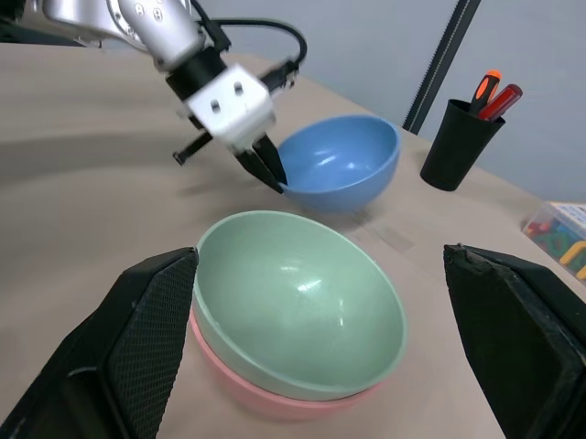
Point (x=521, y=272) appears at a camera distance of 0.071 meters.
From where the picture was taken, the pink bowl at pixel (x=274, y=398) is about 0.169 meters away.
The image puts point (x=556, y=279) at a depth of 0.068 meters.
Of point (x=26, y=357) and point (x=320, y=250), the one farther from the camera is point (x=320, y=250).
